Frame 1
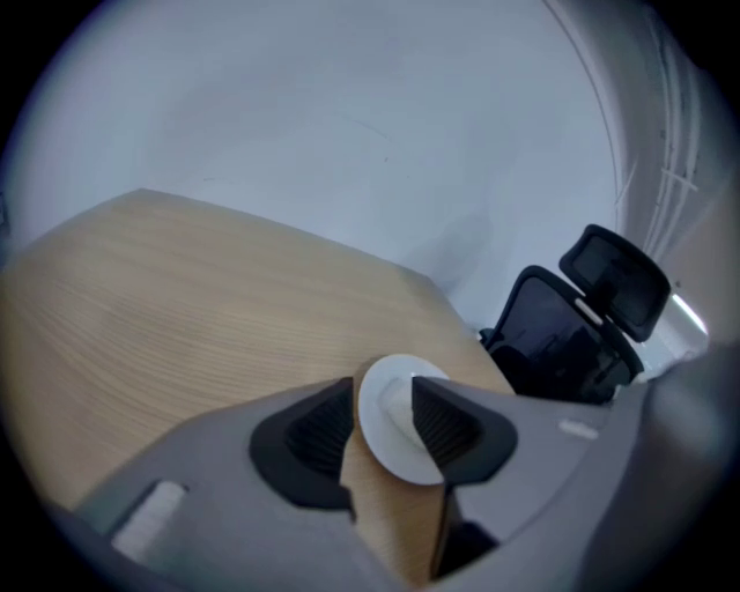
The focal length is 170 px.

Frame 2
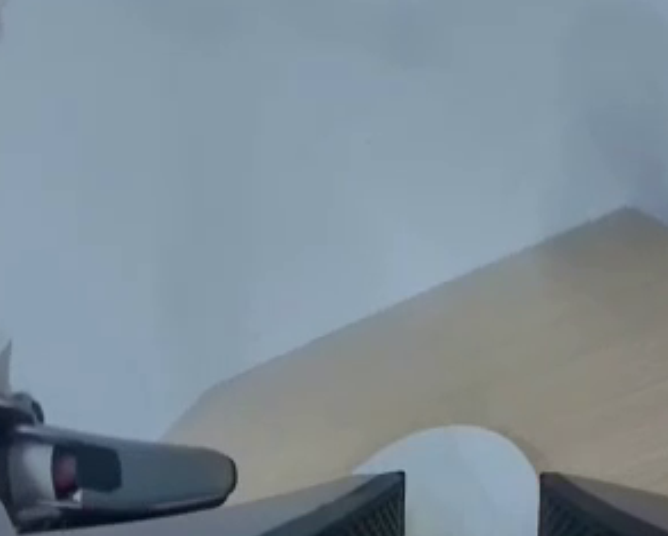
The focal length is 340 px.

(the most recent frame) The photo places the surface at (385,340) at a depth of 44.7 centimeters.
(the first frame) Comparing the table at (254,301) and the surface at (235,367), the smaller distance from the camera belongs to the surface at (235,367).
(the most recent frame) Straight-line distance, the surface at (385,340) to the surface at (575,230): 30.0 centimeters.
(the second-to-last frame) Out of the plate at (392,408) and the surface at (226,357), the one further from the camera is the plate at (392,408).
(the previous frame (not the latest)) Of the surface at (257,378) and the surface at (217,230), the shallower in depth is the surface at (257,378).
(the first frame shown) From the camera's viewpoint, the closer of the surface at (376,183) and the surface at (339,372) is the surface at (339,372).
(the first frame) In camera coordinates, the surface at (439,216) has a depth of 46.5 centimeters.
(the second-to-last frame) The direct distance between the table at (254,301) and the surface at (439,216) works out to 49.5 centimeters.
